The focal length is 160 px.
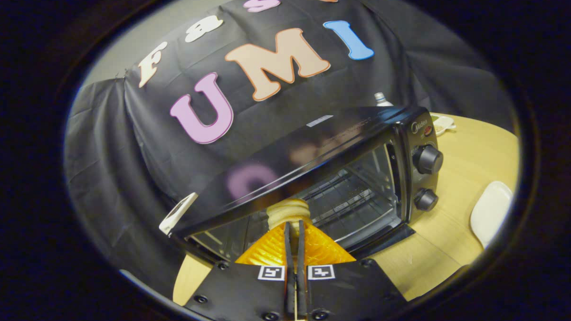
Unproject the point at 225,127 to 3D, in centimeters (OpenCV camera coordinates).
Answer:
(-23.8, -14.9, 57.0)

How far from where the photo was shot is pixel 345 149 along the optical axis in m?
0.115

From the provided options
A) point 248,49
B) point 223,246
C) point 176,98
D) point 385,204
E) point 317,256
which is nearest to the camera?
point 317,256

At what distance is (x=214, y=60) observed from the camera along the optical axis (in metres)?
0.460

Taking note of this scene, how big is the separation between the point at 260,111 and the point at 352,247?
0.553 metres

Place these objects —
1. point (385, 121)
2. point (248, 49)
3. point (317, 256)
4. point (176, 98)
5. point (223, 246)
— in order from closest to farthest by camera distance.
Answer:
point (317, 256) → point (385, 121) → point (223, 246) → point (248, 49) → point (176, 98)

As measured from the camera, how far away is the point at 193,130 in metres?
0.569

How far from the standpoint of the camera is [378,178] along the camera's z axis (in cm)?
19.0

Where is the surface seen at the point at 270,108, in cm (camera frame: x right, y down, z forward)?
(-5.8, -22.3, 55.3)

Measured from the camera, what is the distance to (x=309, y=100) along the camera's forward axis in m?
0.550

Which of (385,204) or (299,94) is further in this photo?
(299,94)

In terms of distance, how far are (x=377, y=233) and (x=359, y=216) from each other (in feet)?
0.161

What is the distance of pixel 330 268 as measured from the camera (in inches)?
2.30

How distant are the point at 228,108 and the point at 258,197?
0.539m

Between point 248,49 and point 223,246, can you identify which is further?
point 248,49

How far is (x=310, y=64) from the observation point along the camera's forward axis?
492 mm

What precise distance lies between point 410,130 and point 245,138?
55.9 centimetres

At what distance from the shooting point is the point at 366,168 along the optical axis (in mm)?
221

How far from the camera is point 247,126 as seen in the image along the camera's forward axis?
0.573 m

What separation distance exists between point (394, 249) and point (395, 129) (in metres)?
0.206

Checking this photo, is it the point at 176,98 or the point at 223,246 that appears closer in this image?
the point at 223,246

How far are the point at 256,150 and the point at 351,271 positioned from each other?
58.9 cm

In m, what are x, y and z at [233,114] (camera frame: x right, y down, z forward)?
(-0.200, -0.201, 0.553)
